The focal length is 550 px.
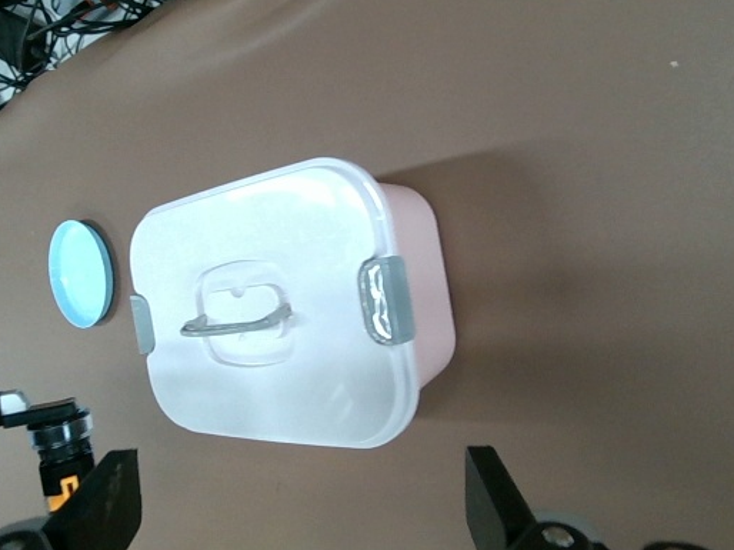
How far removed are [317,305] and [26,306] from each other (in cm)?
90.2

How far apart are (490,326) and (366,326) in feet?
0.529

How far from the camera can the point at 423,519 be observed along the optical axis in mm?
611

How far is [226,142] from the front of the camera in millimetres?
701

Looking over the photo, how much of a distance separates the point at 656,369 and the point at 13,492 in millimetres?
1383

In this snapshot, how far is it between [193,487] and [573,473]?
1.892 feet

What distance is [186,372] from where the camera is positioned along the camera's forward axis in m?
0.565

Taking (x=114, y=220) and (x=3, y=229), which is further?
(x=3, y=229)

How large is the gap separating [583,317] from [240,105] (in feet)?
1.528

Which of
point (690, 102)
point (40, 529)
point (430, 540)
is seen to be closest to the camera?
point (40, 529)

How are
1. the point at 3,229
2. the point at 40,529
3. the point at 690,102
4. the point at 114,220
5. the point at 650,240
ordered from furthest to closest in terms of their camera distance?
the point at 3,229 → the point at 114,220 → the point at 650,240 → the point at 690,102 → the point at 40,529

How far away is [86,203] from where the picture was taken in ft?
2.978

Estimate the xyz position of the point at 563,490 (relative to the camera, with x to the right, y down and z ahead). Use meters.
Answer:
(0.179, 0.197, 0.521)

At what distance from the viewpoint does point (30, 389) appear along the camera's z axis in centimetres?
111.8

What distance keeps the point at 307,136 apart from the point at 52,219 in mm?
625

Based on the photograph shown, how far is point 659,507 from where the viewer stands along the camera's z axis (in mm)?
478

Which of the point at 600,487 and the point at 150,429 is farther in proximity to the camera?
the point at 150,429

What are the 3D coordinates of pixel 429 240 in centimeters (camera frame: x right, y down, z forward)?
(5.7, -3.2, 51.8)

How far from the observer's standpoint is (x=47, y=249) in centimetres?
100.1

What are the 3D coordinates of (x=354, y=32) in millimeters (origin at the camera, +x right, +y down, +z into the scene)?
(-13, -256, 573)

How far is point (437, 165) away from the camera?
0.543 m

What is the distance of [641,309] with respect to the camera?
0.463 meters
